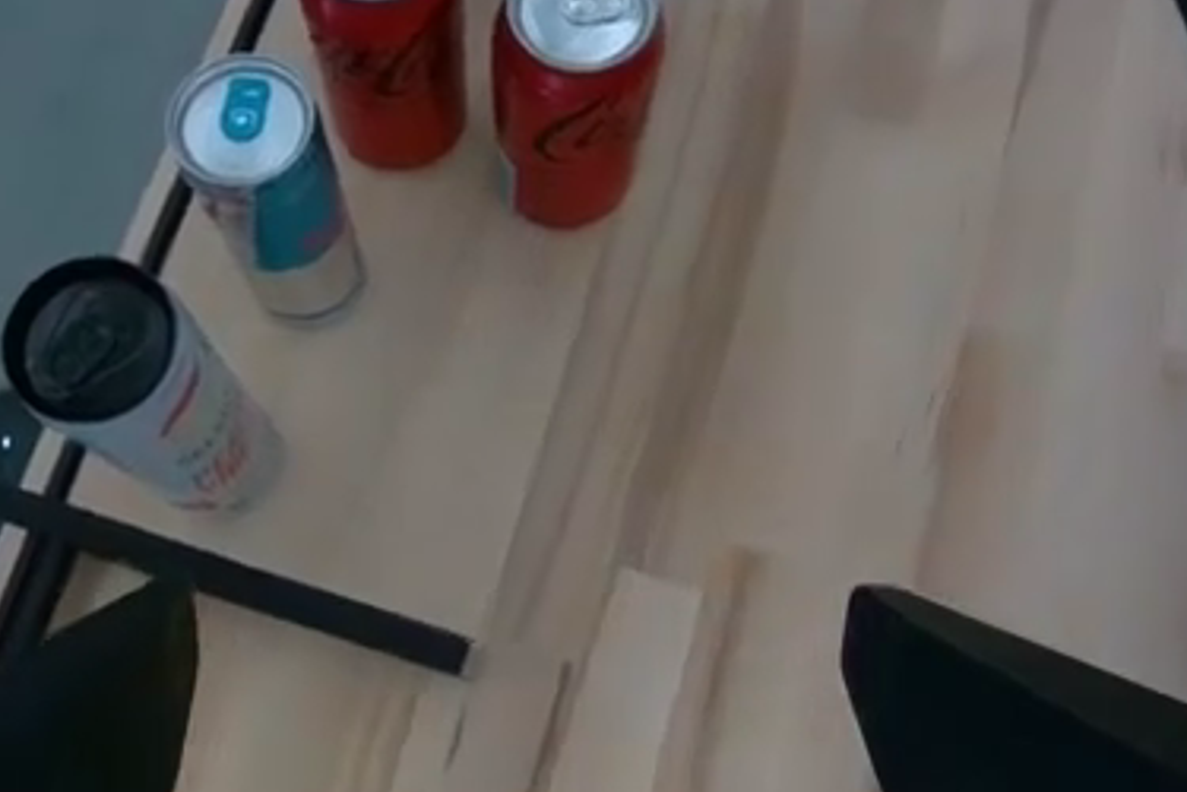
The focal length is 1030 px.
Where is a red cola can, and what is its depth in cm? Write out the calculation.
Pixel: (580, 39)
Endpoints: (495, 83), (653, 83)
Apparent span = 653 - 495 = 158 px
Actual span ~ 6.1 cm
Depth = focal length * actual span / apparent span = 1030 * 6.1 / 158 = 39.8 cm
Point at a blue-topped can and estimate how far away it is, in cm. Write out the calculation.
Pixel: (248, 140)
Endpoints: (211, 215), (332, 161)
Apparent span = sqrt((332 - 211)**2 + (215 - 161)**2) = 133 px
Actual span ~ 4.8 cm
Depth = focal length * actual span / apparent span = 1030 * 4.8 / 133 = 37.2 cm
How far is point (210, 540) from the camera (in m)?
0.453
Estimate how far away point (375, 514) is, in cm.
45.3
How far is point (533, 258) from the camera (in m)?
0.480
